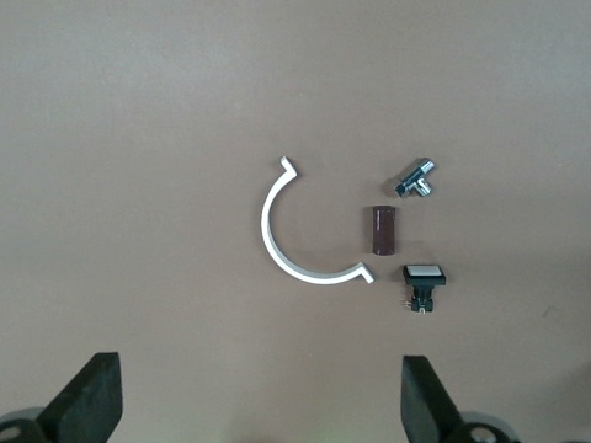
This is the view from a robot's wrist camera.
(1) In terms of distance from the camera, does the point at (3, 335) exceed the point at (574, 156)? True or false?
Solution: true
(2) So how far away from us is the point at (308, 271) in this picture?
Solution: around 65.4 centimetres
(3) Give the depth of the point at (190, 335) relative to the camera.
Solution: around 68.5 centimetres
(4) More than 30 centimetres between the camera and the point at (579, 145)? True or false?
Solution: true
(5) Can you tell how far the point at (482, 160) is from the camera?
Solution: around 61.1 centimetres
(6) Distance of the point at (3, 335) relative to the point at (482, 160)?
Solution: around 71.9 centimetres
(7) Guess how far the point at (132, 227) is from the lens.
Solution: around 65.4 centimetres
